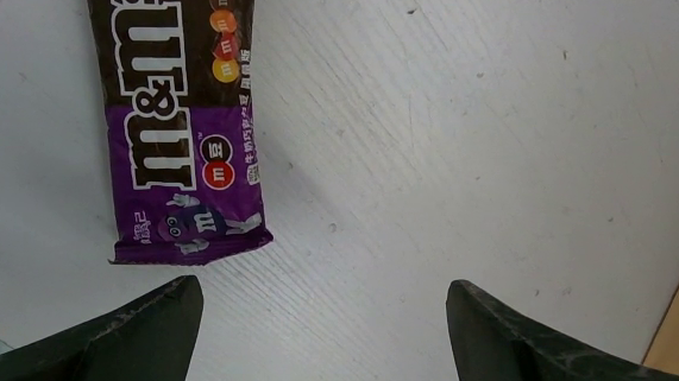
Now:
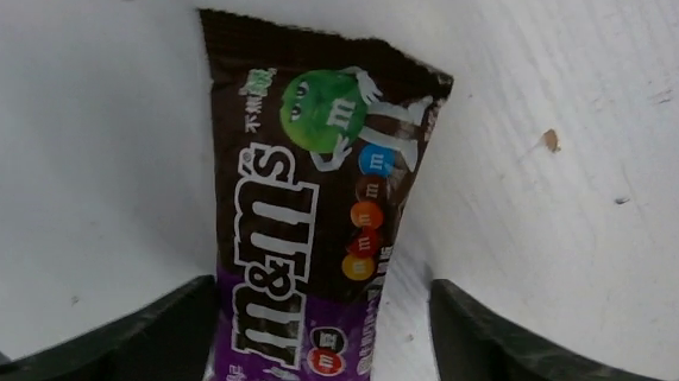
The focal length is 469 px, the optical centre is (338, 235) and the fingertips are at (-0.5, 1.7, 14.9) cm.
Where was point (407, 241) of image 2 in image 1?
[264, 68]
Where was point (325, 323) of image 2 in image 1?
[210, 132]
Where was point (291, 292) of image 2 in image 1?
[176, 109]
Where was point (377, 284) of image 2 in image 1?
[245, 87]
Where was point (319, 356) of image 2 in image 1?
[212, 171]
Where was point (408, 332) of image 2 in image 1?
[286, 160]
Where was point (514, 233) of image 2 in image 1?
[344, 49]
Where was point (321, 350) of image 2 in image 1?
[212, 163]
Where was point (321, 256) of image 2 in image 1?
[194, 66]
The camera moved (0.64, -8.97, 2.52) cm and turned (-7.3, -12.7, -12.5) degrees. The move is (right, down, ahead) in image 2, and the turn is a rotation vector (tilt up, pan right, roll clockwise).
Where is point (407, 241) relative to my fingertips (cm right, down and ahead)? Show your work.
Match in image 1: (264, 68)
Lens distortion: small
With the camera's turn undone = (264, 68) rotated by (7.3, 12.7, 12.5) degrees = (413, -4)
Parallax in y = -4 - 241 = -245 px
Pixels from centre = -4 - 235 = -239 px
Depth = (focal length * move down - pixels from centre * move ahead) / parallax = (469 * (-8.97) - (-239) * 2.52) / (-245) = (-4206.93 - (-602.28)) / (-245) = -3604.65 / (-245) = 14.7 cm
Right of the camera = (x - centre x) * depth / focal length = (407 - 338) * 14.7 / 469 = 2.2 cm
Down from the camera = (y - centre y) * depth / focal length = (241 - 235) * 14.7 / 469 = 0.2 cm
Offset = (right, down, depth) - fingertips = (2.2, 0.2, 14.7) - (-0.5, 1.7, 14.9) = (2.7, -1.5, -0.2) cm
Would closing now pinch that exact spot? maybe
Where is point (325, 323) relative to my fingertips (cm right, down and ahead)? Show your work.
Match in image 1: (210, 132)
Lens distortion: small
With the camera's turn undone = (210, 132) rotated by (7.3, 12.7, 12.5) degrees = (345, 57)
Parallax in y = 57 - 323 = -266 px
Pixels from centre = 57 - 235 = -178 px
Depth = (focal length * move down - pixels from centre * move ahead) / parallax = (469 * (-8.97) - (-178) * 2.52) / (-266) = (-4206.93 - (-448.56)) / (-266) = -3758.37 / (-266) = 14.1 cm
Right of the camera = (x - centre x) * depth / focal length = (325 - 338) * 14.1 / 469 = -0.4 cm
Down from the camera = (y - centre y) * depth / focal length = (323 - 235) * 14.1 / 469 = 2.6 cm
Offset = (right, down, depth) - fingertips = (-0.4, 2.6, 14.1) - (-0.5, 1.7, 14.9) = (0.1, 0.9, -0.8) cm
Would closing now pinch that exact spot? yes
